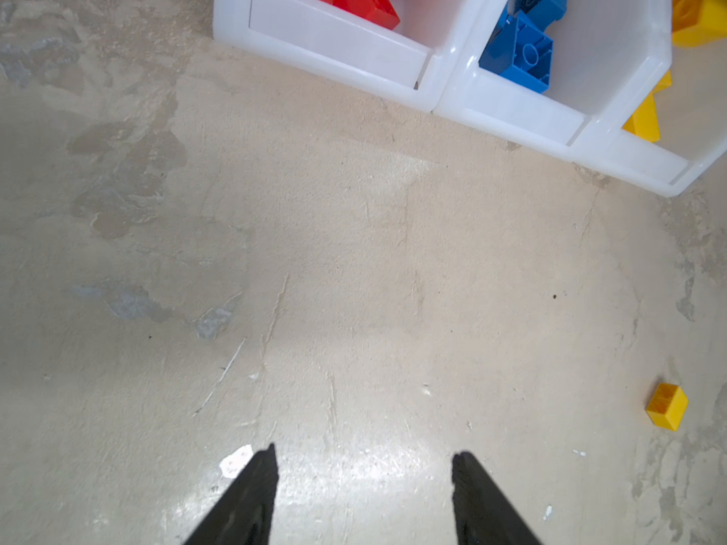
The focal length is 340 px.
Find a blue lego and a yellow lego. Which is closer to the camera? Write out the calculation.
Blue lego: pixel (517, 54), depth ≈ 21.4 cm
Yellow lego: pixel (666, 407), depth ≈ 28.9 cm
Comparison: 21.4 < 28.9
Closer: blue lego
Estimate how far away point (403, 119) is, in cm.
22.7
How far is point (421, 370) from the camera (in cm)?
21.8
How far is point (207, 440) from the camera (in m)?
0.17
